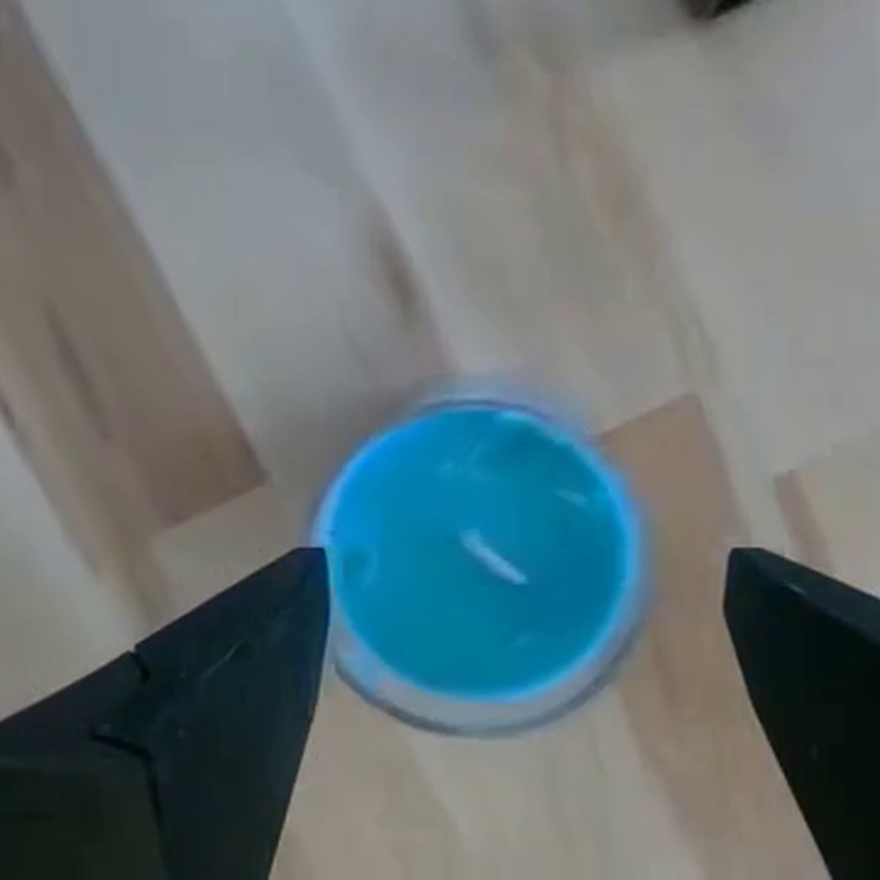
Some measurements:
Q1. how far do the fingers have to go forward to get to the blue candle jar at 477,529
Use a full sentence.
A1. Looking down the gripper's axis, the fingertips are behind the blue candle jar at 477,529 by 0.014 meters.

